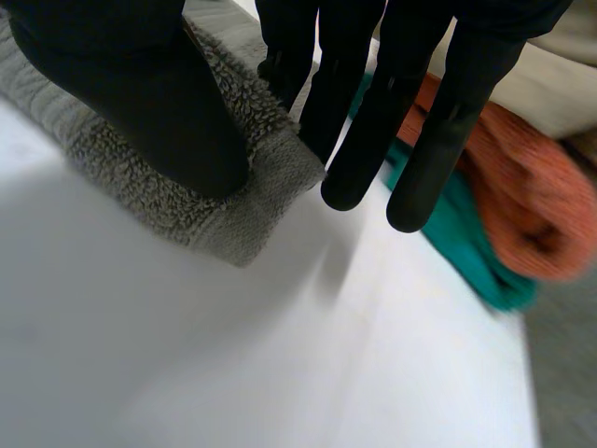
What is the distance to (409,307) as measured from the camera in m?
0.193

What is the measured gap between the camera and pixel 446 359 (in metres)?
0.190

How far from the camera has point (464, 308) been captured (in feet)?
0.749

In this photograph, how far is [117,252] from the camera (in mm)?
114

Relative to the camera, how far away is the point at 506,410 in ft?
0.658

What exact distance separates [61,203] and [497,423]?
0.223 metres

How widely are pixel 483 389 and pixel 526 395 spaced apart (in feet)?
0.158

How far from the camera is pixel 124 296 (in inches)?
4.28

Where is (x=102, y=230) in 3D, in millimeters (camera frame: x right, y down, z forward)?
(-61, 3, 115)

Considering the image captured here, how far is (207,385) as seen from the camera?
4.31 inches

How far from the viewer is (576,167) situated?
0.591 ft

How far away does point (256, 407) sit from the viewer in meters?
0.115

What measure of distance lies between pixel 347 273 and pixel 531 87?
119 millimetres

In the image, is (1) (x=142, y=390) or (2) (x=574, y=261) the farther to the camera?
(2) (x=574, y=261)

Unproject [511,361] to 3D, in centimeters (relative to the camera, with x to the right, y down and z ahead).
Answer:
(13.8, 9.0, 23.2)

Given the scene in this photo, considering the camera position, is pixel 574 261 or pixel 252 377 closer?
pixel 252 377

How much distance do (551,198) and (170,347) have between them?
0.190 meters

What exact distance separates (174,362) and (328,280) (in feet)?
0.259

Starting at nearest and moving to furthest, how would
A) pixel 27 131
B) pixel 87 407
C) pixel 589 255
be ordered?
pixel 87 407 → pixel 27 131 → pixel 589 255

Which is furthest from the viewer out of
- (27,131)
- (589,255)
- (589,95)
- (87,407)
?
(589,255)

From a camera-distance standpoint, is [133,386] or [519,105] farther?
[519,105]

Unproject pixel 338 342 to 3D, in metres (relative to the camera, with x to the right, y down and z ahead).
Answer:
(0.018, 0.050, 0.150)

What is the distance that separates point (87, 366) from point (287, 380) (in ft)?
0.208
